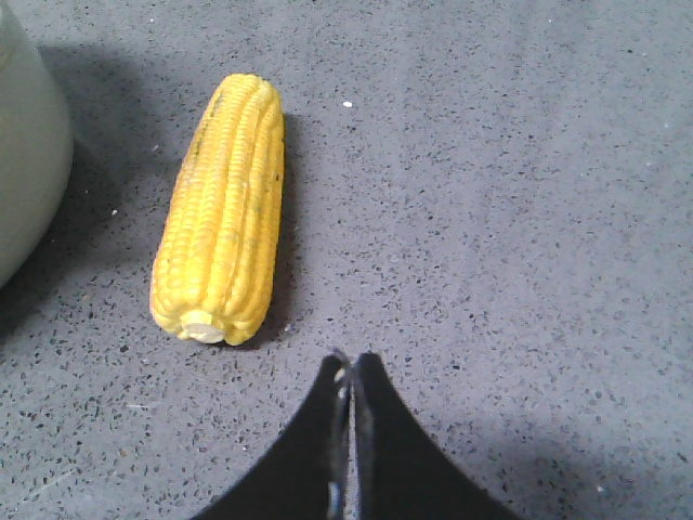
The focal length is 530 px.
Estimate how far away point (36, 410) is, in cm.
22.9
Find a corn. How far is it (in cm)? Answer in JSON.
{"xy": [212, 271], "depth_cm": 21.1}
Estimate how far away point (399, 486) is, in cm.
6.8
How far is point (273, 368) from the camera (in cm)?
23.5
